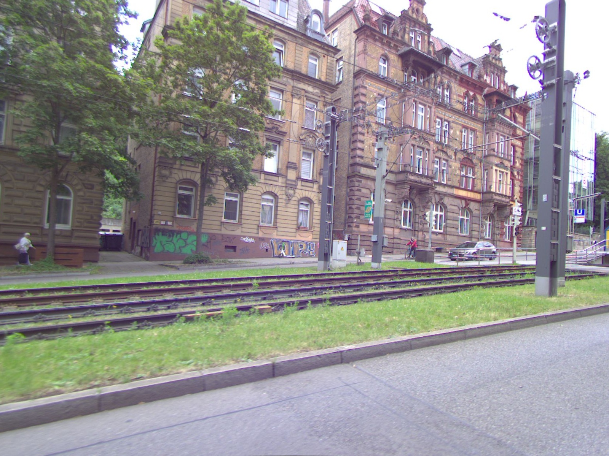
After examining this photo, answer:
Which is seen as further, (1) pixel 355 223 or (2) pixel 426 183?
(2) pixel 426 183

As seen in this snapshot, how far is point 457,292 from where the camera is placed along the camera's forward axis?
908cm

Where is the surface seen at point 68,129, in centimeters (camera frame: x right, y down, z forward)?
(-1008, -404, 1575)

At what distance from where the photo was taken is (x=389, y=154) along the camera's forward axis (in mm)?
32418

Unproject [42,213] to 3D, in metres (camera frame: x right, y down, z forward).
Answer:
(-13.25, -0.70, 18.57)

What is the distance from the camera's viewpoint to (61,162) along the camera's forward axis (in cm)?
1891

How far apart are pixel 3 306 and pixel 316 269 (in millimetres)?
10373

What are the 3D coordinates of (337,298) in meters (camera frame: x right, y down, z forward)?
(0.72, 1.48, 8.17)

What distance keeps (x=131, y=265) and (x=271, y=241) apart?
9.79 meters

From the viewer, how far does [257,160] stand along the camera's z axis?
25322mm

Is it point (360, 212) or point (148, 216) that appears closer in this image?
point (148, 216)

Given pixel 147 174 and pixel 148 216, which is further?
pixel 147 174

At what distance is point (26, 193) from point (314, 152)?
702 inches

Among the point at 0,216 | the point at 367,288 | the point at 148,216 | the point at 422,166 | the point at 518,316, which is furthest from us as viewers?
the point at 422,166

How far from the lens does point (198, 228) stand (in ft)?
64.7

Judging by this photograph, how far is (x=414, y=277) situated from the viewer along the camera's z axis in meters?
12.0

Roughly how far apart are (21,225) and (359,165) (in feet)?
74.5

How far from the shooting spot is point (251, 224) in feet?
81.7

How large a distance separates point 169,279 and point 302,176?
1709cm

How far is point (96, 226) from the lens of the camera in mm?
19806

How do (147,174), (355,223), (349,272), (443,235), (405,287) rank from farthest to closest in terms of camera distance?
(443,235) > (355,223) > (147,174) > (349,272) > (405,287)

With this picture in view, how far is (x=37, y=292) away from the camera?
28.4 feet

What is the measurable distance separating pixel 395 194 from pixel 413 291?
23724 mm
